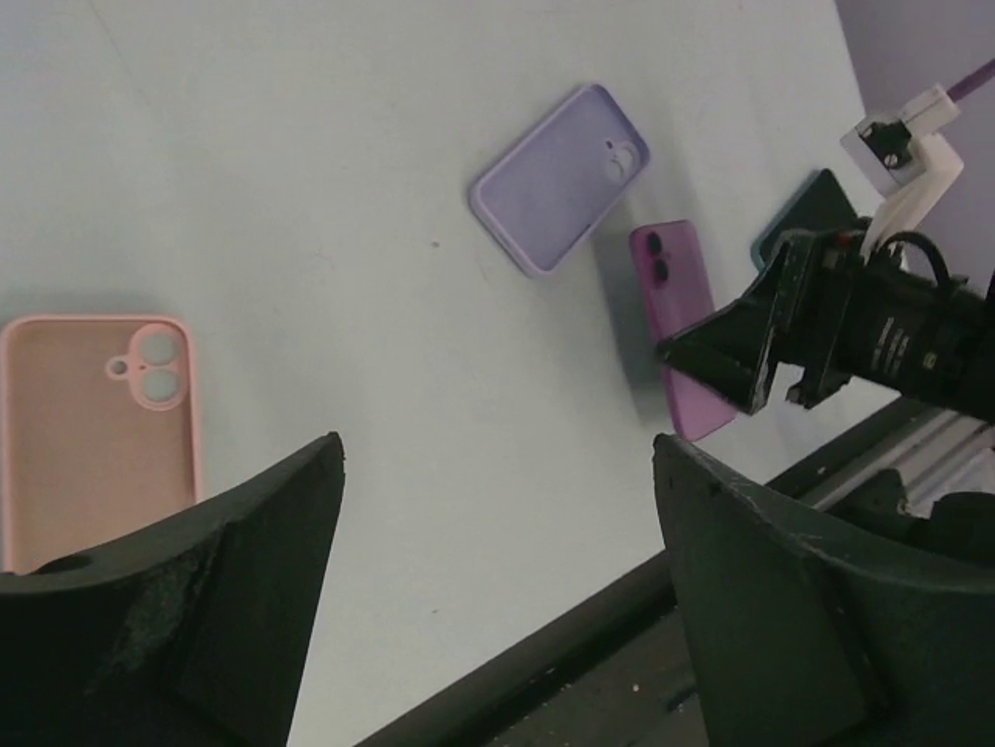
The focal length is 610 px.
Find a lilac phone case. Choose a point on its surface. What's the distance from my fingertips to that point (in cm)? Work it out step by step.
Where the fingertips would meet: at (495, 450), depth ≈ 14.9 cm
Lilac phone case: at (551, 190), depth ≈ 41.2 cm
Forward = object depth - fingertip depth = 41.2 - 14.9 = 26.3 cm
Right of the fingertips ≈ 3.5 cm
Down from the fingertips ≈ -14.5 cm
Distance = √(forward² + right² + down²) = √(26.3² + 3.5² + (-14.5)²) = 30.2 cm
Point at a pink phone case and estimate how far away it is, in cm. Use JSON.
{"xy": [101, 455], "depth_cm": 27.6}
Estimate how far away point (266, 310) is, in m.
0.318
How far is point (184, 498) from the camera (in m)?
0.290
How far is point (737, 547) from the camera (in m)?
0.096
